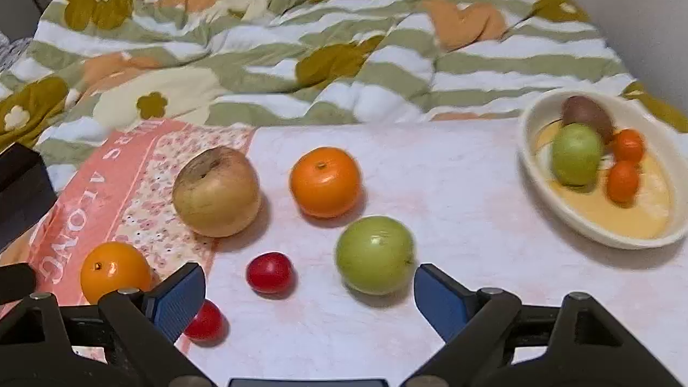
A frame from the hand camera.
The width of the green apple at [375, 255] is 5.4 centimeters.
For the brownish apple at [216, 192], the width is 6.9 centimeters.
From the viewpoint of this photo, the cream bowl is 25.9 centimeters away.
